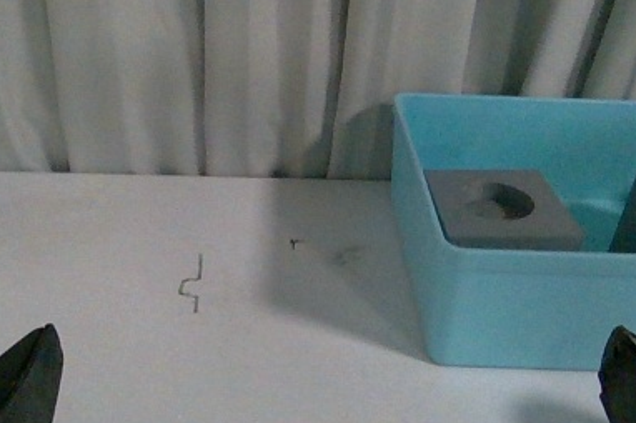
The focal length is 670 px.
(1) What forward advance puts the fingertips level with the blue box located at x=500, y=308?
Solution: 24.0 cm
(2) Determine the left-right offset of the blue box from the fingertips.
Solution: right by 14.1 cm
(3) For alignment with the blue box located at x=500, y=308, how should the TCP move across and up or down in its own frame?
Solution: right by 14.1 cm, down by 19.5 cm
